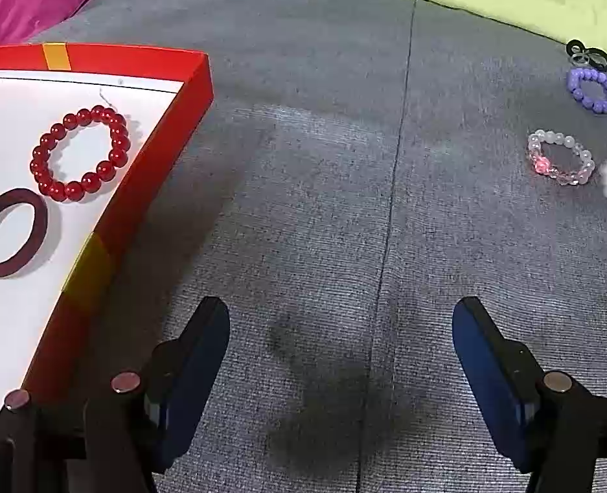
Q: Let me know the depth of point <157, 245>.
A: 0.163 m
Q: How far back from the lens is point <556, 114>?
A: 0.225 m
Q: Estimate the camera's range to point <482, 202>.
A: 0.181 m
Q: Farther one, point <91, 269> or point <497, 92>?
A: point <497, 92>
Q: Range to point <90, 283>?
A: 0.133 m
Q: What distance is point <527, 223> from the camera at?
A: 0.175 m
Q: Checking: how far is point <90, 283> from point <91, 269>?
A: 0.006 m
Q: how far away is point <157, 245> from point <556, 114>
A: 0.262 m
